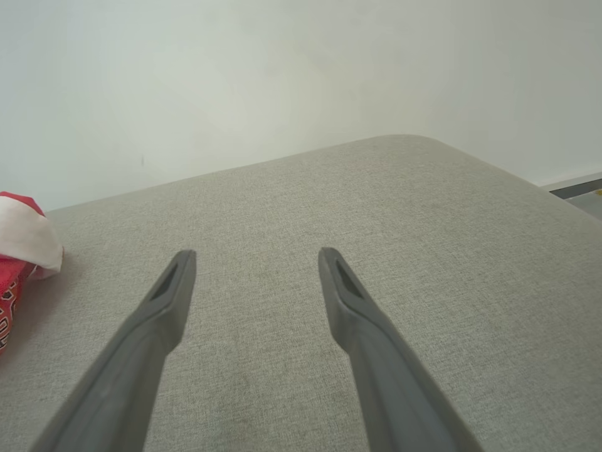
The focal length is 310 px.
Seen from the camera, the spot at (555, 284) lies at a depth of 8.3in.
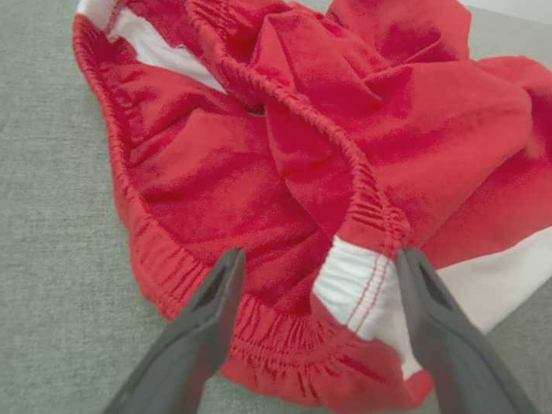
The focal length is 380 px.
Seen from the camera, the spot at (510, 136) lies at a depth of 6.4in.
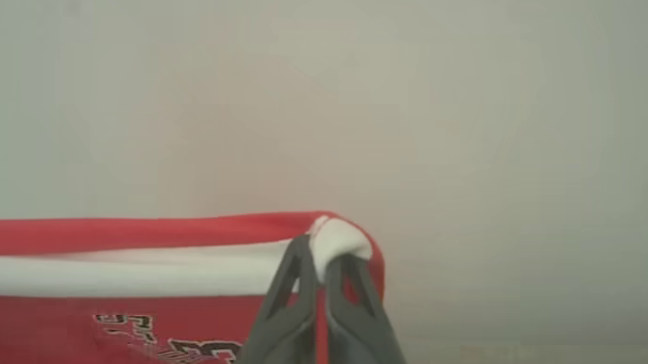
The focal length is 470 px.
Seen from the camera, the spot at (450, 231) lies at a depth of 14.5in.
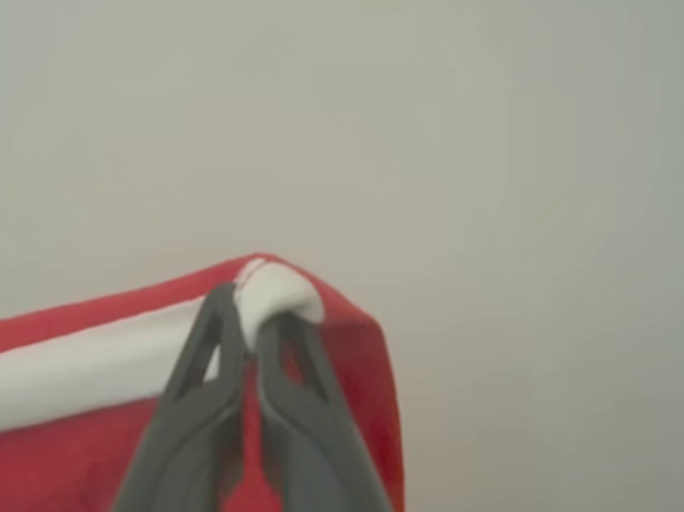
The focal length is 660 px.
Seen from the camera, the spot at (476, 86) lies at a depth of 14.2in.
